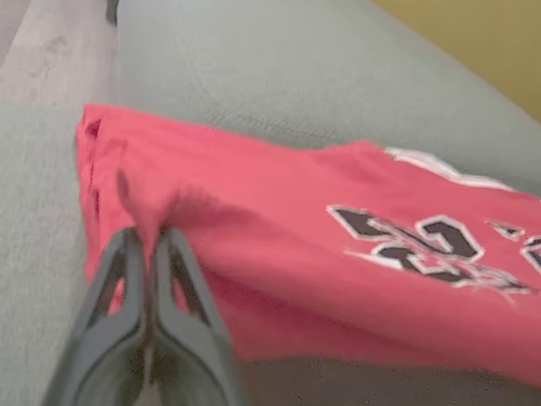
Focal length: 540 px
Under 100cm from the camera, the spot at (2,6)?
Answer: no
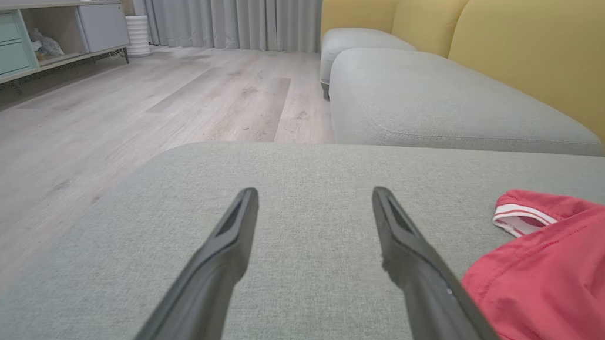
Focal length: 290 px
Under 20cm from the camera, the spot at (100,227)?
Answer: no
